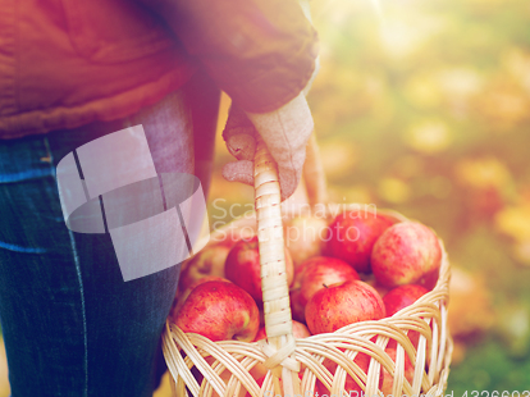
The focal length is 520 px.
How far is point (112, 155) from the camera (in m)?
0.388
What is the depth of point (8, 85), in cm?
35.3
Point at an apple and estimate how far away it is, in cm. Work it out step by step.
Position in the image: (219, 313)
Opposite edges: (181, 307), (257, 318)
Apparent span = √((257 − 181)² + (318 − 307)²) = 77 px
Actual span ≈ 7.7 cm
Depth = focal length × actual span / apparent span = 520 × 7.7 / 77 = 52.0 cm
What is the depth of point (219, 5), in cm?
35.7
